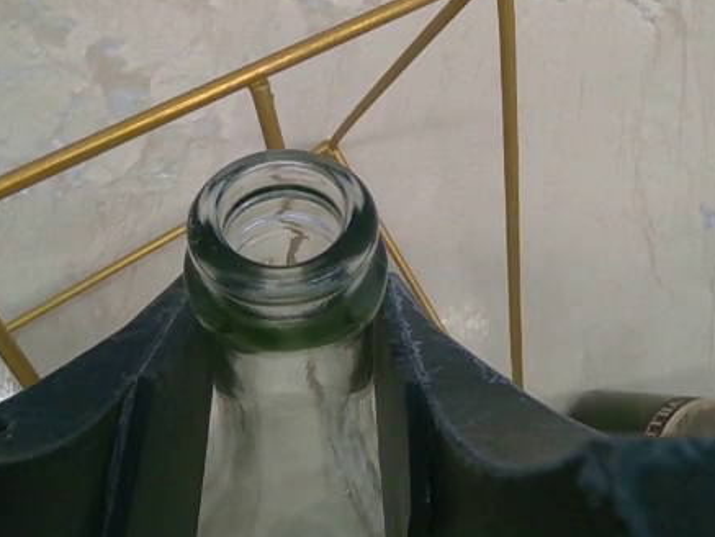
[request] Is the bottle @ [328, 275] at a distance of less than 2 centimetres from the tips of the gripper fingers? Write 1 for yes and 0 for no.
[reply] 0
